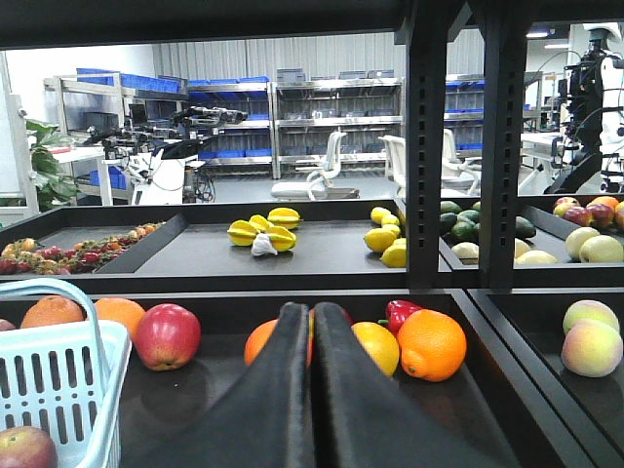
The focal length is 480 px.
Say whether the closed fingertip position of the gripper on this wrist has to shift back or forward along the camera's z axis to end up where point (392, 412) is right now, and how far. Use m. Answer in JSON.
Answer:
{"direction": "back", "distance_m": 0.048}

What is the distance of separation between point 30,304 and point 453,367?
27.89 inches

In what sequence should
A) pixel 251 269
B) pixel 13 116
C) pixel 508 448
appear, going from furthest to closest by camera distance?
1. pixel 13 116
2. pixel 251 269
3. pixel 508 448

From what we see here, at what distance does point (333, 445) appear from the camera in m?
0.069

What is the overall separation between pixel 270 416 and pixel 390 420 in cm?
1.7

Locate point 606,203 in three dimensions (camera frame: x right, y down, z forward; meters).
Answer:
(0.860, -0.044, 1.423)

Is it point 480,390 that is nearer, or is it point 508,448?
point 508,448

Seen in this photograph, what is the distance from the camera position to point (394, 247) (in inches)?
44.19

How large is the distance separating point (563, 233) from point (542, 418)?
39.36 inches

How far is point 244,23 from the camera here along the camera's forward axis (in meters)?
0.972

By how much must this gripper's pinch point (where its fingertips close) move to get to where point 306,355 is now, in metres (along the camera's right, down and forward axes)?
(-0.001, -0.003, -0.025)

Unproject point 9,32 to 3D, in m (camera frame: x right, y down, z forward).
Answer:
(-0.638, -0.391, 1.017)

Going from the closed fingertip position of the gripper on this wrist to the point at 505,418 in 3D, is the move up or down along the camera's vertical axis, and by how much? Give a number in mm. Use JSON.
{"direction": "down", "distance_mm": 204}

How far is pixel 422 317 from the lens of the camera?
27.09 inches

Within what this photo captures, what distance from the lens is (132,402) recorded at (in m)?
0.658

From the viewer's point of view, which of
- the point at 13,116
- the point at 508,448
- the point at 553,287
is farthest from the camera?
the point at 13,116

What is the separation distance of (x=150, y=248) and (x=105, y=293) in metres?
0.375

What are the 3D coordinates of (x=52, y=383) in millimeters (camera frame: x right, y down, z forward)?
(-286, 182, 532)

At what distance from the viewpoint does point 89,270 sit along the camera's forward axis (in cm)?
121.4

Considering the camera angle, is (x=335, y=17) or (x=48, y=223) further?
(x=48, y=223)

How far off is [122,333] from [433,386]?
41.5 cm

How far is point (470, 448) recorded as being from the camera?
6.2 centimetres

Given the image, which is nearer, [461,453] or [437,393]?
[461,453]

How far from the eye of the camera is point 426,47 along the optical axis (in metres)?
0.765

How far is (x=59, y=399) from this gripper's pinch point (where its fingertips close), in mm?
536

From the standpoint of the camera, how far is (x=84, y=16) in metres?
0.878

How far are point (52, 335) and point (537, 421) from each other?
1.685ft
